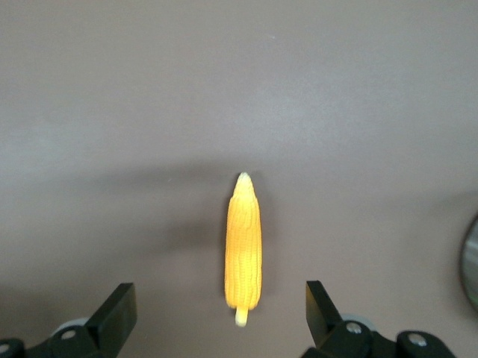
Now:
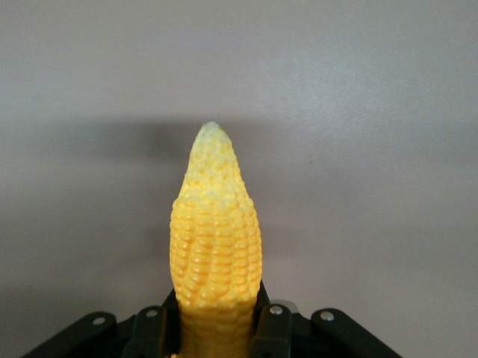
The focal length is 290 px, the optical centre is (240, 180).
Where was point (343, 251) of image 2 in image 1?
[281, 224]
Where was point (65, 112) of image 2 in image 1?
[111, 163]
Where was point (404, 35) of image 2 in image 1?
[291, 100]
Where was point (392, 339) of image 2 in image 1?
[322, 277]
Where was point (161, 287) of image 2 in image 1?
[175, 262]
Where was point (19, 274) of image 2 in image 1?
[87, 265]
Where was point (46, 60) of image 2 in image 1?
[99, 136]
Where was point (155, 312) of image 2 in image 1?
on the gripper
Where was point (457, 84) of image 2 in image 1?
[324, 122]
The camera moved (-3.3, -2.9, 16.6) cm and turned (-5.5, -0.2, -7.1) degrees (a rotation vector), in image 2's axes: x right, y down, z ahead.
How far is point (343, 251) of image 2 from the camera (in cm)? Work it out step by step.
Match in image 1: (281, 224)
Lens distortion: small
With the camera's turn undone = (281, 224) rotated by (5.5, 0.2, 7.1) degrees = (278, 201)
Parallax in x = 278 - 343 = -65 px
Pixels from centre = 278 - 240 = 38 px
Depth = (focal length * move right - pixels from centre * move ahead) / parallax = (290 * (-3.3) - 38 * 16.6) / (-65) = (-957 - 630.8) / (-65) = -1587.8 / (-65) = 24.4 cm
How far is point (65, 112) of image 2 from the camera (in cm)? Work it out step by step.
Match in image 1: (111, 163)
Lens distortion: small
With the camera's turn undone = (111, 163) rotated by (5.5, 0.2, 7.1) degrees = (115, 119)
Parallax in x = 115 - 65 = 50 px
Pixels from centre = 115 - 240 = -125 px
Depth = (focal length * move right - pixels from centre * move ahead) / parallax = (290 * (-3.3) - (-125) * 16.6) / 50 = (-957 - (-2075)) / 50 = 1118 / 50 = 22.4 cm
